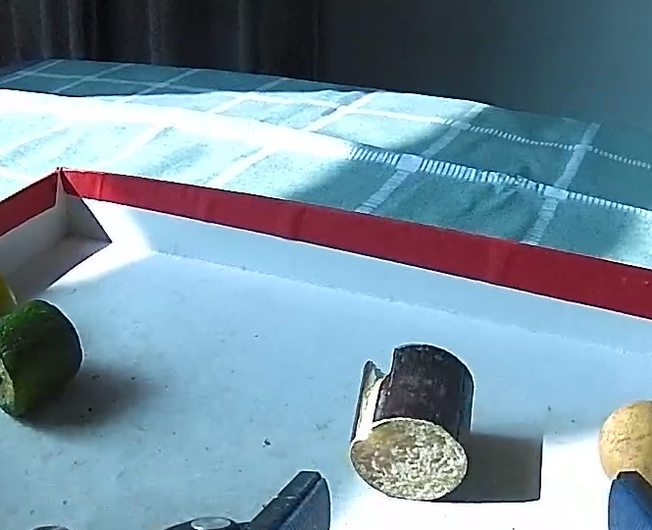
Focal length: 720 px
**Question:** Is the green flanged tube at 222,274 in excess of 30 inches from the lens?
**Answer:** no green flanged tube in this image

